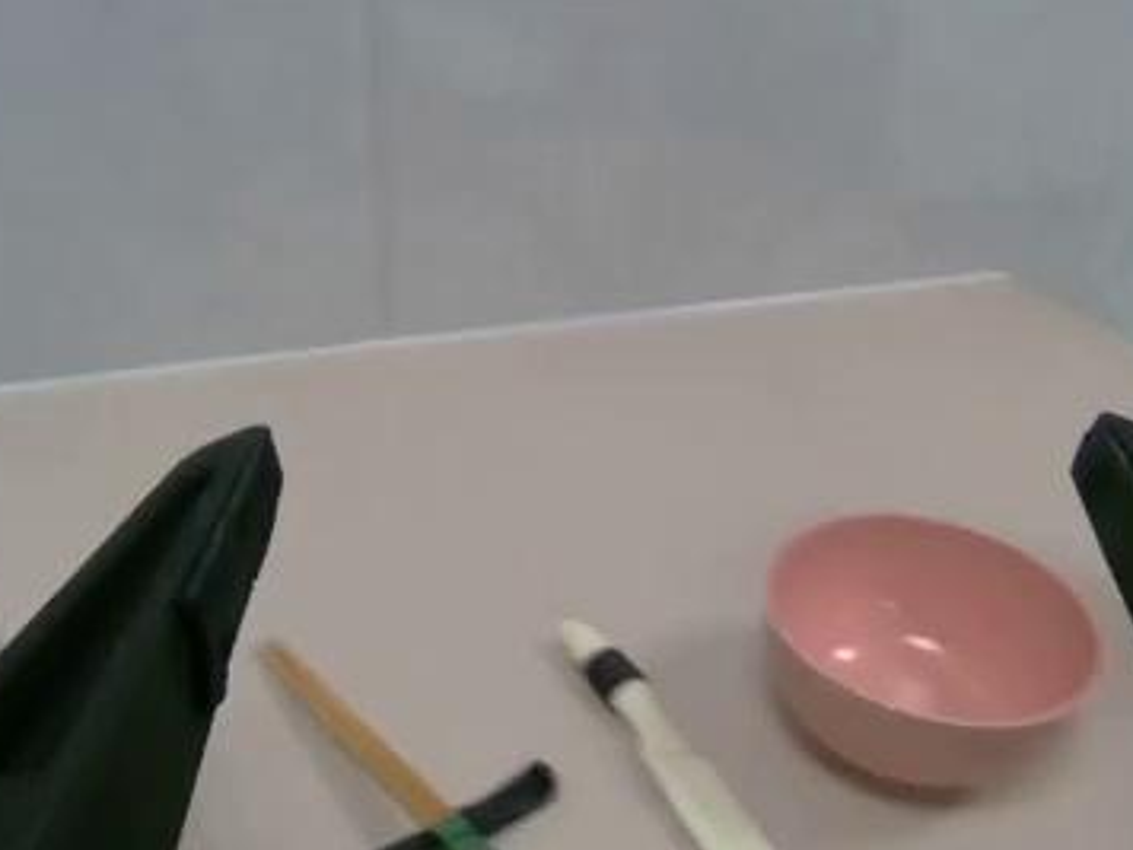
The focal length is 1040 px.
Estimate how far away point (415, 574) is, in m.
0.568
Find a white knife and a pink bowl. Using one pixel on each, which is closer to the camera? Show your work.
White knife: pixel (717, 822), depth ~ 42.8 cm
Pink bowl: pixel (937, 651), depth ~ 51.0 cm
Comparison: 42.8 < 51.0
Closer: white knife
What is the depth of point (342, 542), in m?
0.589
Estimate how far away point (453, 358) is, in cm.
80.0
